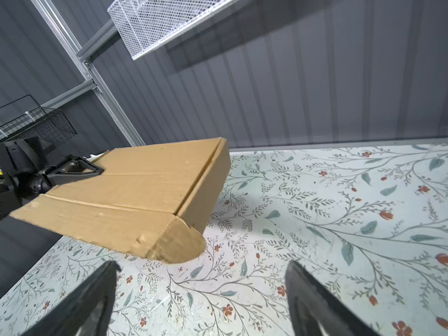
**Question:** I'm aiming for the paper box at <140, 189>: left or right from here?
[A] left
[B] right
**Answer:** A

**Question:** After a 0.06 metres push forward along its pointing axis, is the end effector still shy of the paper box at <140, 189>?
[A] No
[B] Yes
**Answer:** B

